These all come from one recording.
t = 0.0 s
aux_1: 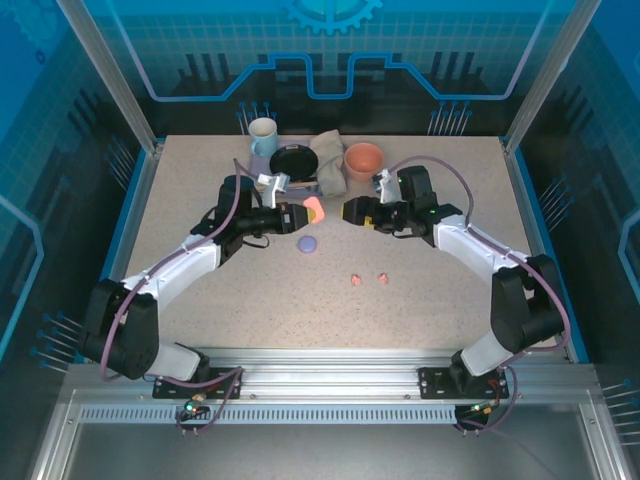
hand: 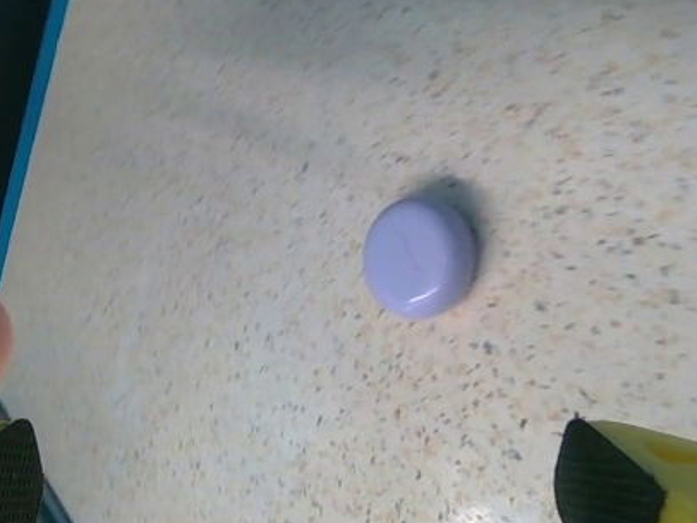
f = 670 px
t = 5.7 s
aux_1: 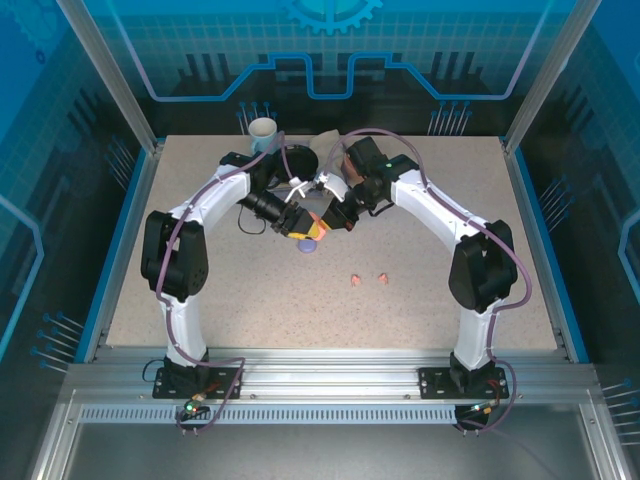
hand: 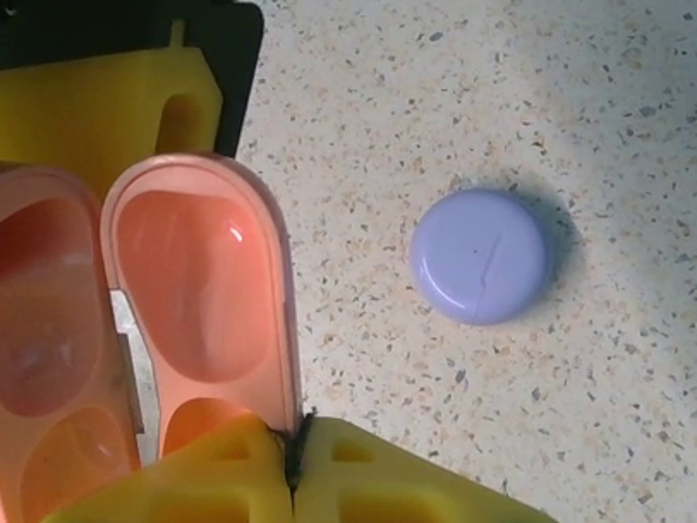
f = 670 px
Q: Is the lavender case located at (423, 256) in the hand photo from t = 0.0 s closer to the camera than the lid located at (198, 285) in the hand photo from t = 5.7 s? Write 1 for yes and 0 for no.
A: 0
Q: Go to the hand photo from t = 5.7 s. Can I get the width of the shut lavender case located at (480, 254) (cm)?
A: 4.8 cm.
